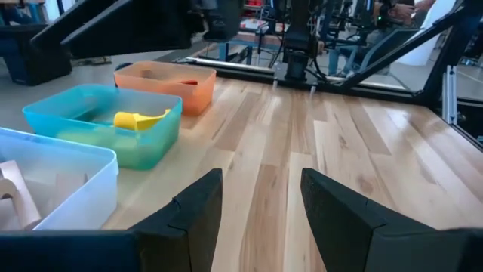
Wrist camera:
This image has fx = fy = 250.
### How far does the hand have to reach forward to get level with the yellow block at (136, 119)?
251 mm

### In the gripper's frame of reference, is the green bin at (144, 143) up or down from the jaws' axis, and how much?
56 mm down

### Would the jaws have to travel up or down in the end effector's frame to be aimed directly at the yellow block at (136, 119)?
down

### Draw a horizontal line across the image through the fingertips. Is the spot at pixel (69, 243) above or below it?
below

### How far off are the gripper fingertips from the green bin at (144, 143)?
240 mm

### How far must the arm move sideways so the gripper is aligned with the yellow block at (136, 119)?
168 mm left

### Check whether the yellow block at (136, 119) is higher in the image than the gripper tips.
yes

